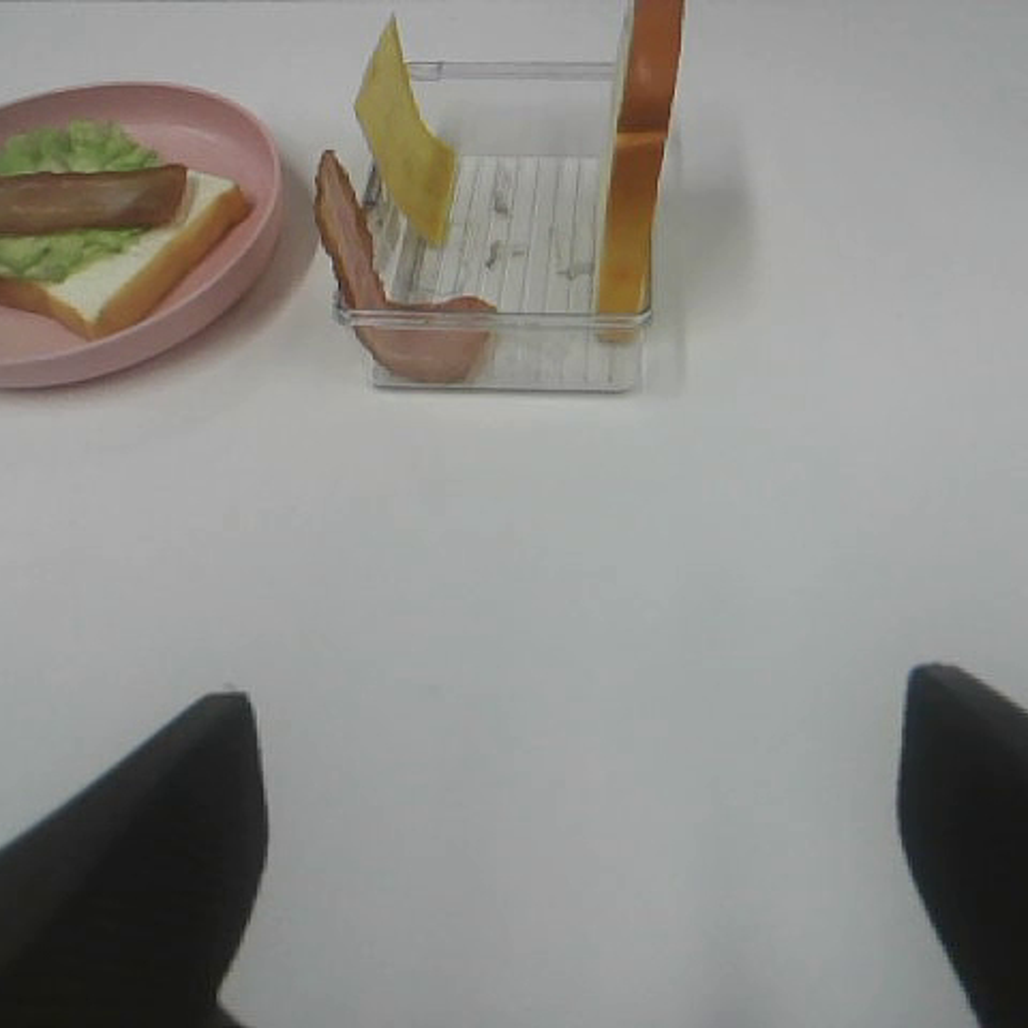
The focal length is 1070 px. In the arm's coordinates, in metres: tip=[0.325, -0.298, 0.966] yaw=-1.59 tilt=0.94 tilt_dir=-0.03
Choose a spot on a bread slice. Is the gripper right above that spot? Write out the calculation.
Bread slice: pixel (110, 294)
Spot straight below the gripper: (541, 1016)
Gap right in the image ≈ -0.192 m
Gap up in the image ≈ 0.291 m
Image right, in the arm's axes = (cos(yaw), sin(yaw)) = (cos(-1.59), sin(-1.59)) = (-0.019, -1.000)
Image up, in the arm's axes = (-sin(yaw), cos(yaw)) = (1.000, -0.019)
Move = gap right × image right + gap up × image up = -0.192 × (-0.019, -1.000) + 0.291 × (1.000, -0.019) = (0.295, 0.186) m
Goal = tip + move = (0.325, -0.298) + (0.295, 0.186) = (0.620, -0.112) m
Distance to move = √(0.295² + 0.186²) = 0.349 m
Lined up (within 0.02 m)? 0.349 ≥ 0.02, so no
